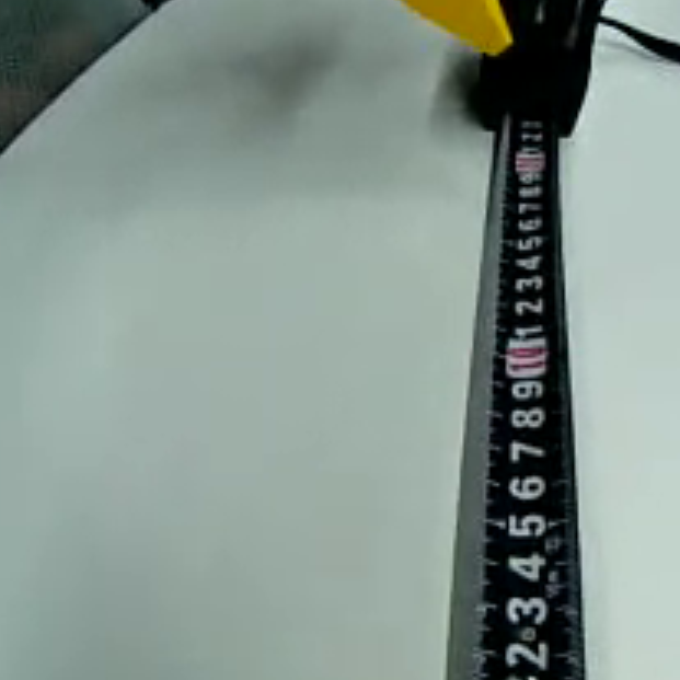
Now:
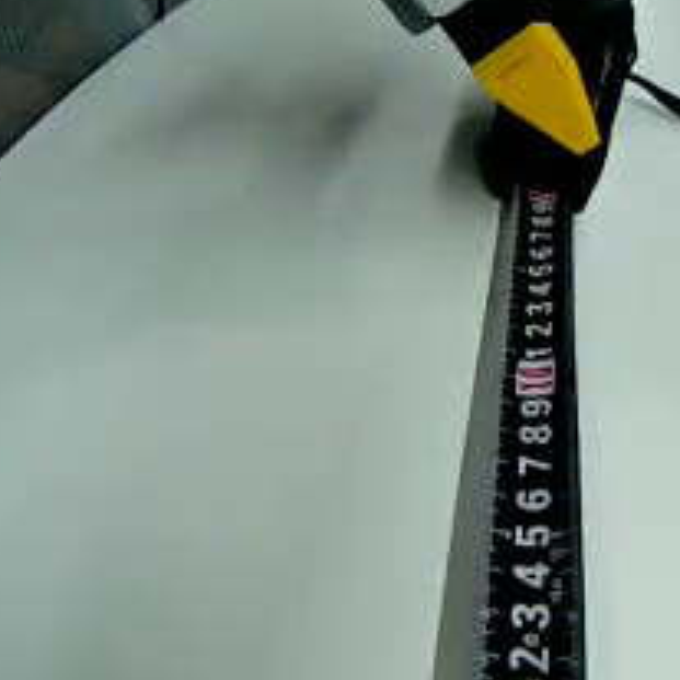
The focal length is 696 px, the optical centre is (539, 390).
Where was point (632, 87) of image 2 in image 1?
[609, 28]
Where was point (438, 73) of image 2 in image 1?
[416, 34]
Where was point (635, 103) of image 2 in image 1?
[614, 45]
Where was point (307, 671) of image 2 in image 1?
[328, 558]
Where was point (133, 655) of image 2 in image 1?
[157, 559]
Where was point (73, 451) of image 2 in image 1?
[96, 383]
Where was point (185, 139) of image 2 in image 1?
[187, 111]
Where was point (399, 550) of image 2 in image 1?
[413, 441]
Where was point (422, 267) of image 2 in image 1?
[421, 198]
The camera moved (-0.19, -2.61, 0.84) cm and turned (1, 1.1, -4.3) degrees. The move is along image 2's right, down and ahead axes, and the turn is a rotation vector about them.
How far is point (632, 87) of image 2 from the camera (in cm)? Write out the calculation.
Match in image 1: (609, 28)
Lens distortion: too large to triangulate
Depth ~ 35.9 cm
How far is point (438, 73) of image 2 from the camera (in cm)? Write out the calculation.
Match in image 1: (416, 34)
Lens distortion: too large to triangulate
Depth ~ 33.7 cm
